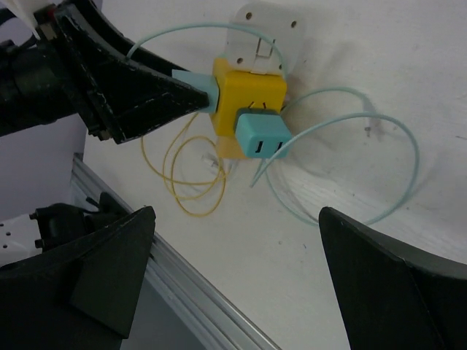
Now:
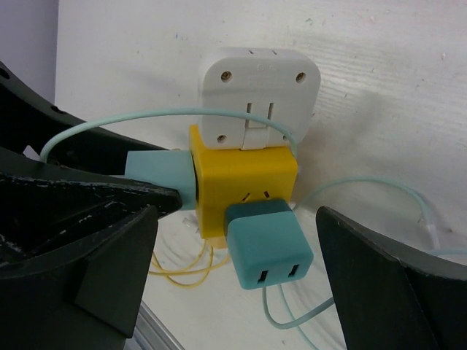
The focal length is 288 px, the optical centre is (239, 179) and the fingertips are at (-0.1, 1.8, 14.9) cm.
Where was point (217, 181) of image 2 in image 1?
[234, 87]
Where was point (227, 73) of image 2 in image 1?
[250, 14]
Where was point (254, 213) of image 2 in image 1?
[255, 113]
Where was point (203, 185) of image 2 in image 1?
[224, 88]
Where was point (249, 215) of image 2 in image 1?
[252, 113]
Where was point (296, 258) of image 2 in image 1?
[281, 138]
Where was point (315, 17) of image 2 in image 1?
out of view
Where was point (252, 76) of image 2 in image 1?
[264, 18]
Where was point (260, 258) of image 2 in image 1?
[259, 133]
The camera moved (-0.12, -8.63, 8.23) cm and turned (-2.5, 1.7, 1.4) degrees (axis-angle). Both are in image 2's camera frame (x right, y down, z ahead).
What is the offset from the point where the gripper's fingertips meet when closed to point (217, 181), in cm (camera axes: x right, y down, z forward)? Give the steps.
Same point in image 1: (234, 87)
Lens distortion: small
Without the rotation = (234, 87) rotated by (2.5, -1.7, -1.4) degrees = (223, 73)
Disparity in y = 73 - 181 = -108 px
Pixels from centre = 73 - 179 = -106 px
Depth = (focal length * move down - pixels from centre * move ahead) / disparity = (288 * (-8.63) - (-106) * 8.23) / (-108) = (-2485.44 - (-872.38)) / (-108) = -1613.06 / (-108) = 14.9 cm
Right of the camera = (x - centre x) * depth / focal length = (217 - 239) * 14.9 / 288 = -1.1 cm
Down from the camera = (y - centre y) * depth / focal length = (181 - 179) * 14.9 / 288 = 0.1 cm
Offset = (right, down, depth) - fingertips = (-1.1, 0.1, 14.9) - (-0.1, 1.8, 14.9) = (-1.0, -1.7, 0.0) cm
Between the fingers? maybe
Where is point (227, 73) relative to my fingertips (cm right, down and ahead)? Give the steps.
Same point in image 1: (250, 14)
Lens distortion: small
Without the rotation = (250, 14) rotated by (2.5, -1.7, -1.4) degrees = (237, -3)
Disparity in y = -3 - 73 = -76 px
Pixels from centre = -3 - 179 = -182 px
Depth = (focal length * move down - pixels from centre * move ahead) / disparity = (288 * (-8.63) - (-182) * 8.23) / (-76) = (-2485.44 - (-1497.86)) / (-76) = -987.58 / (-76) = 13.0 cm
Right of the camera = (x - centre x) * depth / focal length = (227 - 239) * 13.0 / 288 = -0.5 cm
Down from the camera = (y - centre y) * depth / focal length = (73 - 179) * 13.0 / 288 = -4.8 cm
Offset = (right, down, depth) - fingertips = (-0.5, -4.8, 13.0) - (-0.1, 1.8, 14.9) = (-0.4, -6.6, -1.9) cm
Between the fingers? no
